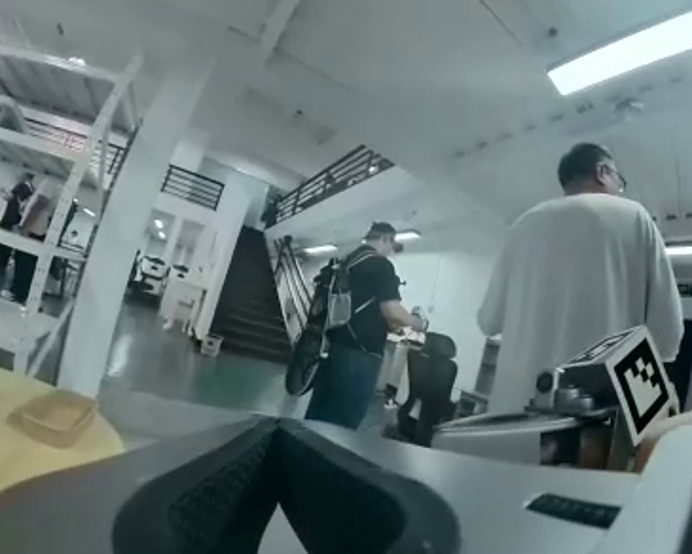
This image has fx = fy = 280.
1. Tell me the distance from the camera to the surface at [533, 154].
2.26 m, roughly.
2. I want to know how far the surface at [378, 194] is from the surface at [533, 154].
About 2.08 m.
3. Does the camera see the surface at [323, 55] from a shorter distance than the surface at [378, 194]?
yes
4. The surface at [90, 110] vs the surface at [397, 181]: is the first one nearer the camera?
yes
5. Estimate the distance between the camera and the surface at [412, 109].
The camera is 2.25 m from the surface at [412, 109].
